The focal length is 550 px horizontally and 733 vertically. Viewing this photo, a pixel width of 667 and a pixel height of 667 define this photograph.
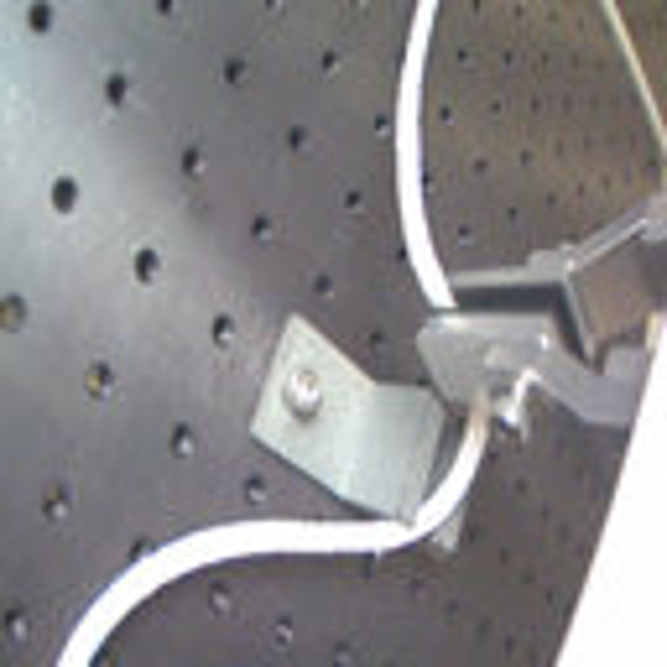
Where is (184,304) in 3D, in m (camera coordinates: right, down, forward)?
(-0.037, -0.006, 0.140)

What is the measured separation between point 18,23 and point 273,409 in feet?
0.33

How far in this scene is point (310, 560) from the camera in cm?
16.3

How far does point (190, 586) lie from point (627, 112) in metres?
0.32

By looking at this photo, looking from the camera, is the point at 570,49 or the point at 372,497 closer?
the point at 372,497

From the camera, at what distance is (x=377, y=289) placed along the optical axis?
0.586 feet

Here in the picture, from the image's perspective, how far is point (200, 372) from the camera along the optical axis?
0.467 ft

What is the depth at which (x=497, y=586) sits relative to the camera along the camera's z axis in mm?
220

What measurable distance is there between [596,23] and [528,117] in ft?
0.34

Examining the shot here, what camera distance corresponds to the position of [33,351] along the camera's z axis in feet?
0.38

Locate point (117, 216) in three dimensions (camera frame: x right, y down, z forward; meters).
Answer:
(-0.052, -0.022, 0.129)

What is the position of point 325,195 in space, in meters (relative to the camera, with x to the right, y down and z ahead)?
(-0.001, -0.032, 0.166)

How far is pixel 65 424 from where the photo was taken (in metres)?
0.12

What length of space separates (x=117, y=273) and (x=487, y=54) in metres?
0.17

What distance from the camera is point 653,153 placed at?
1.098 ft

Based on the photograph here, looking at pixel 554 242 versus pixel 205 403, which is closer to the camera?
pixel 205 403

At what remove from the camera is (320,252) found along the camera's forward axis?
165 millimetres

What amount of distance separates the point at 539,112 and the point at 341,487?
0.17 m

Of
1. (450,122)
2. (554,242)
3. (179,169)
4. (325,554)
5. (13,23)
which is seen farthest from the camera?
(554,242)

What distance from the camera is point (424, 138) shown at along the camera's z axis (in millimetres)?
193

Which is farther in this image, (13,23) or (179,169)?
(179,169)

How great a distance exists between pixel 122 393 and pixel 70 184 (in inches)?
1.62

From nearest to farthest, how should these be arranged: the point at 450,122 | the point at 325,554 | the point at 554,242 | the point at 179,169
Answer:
the point at 179,169 < the point at 325,554 < the point at 450,122 < the point at 554,242
